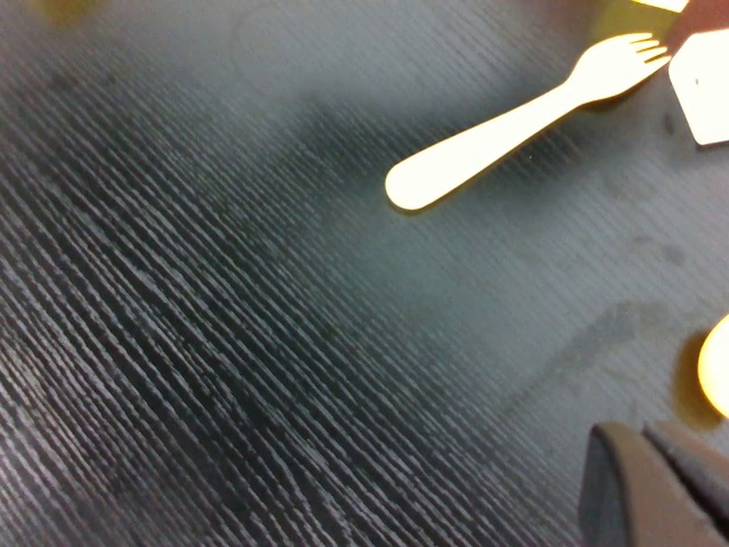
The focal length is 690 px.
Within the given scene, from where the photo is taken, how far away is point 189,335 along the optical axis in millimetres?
289

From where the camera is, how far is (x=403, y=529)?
273mm

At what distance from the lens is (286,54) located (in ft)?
1.104

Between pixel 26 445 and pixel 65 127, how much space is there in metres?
0.140

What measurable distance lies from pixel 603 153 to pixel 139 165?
218mm

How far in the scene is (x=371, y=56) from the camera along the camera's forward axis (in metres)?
0.341

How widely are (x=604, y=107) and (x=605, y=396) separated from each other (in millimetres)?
144

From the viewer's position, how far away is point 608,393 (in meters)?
0.298

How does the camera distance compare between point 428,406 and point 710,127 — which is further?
point 710,127

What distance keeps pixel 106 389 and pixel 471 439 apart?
0.491 ft

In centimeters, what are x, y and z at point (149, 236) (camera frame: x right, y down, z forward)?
(-9.2, -2.3, 30.1)

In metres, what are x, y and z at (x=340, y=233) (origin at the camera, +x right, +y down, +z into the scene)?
(-0.010, -0.025, 0.310)

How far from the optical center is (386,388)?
29.0 cm

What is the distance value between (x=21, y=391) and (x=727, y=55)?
346 millimetres

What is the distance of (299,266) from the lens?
0.993ft

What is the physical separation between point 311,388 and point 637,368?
5.58 inches

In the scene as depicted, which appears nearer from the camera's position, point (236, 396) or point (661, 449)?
point (661, 449)

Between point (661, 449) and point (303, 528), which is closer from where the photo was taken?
point (661, 449)

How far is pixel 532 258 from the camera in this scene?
31.5 cm

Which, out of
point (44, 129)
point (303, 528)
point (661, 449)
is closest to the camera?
point (661, 449)

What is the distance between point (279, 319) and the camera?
0.967ft

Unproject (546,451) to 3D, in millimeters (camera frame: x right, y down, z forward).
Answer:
(76, 68, 288)

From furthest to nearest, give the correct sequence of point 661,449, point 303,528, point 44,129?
point 44,129, point 303,528, point 661,449
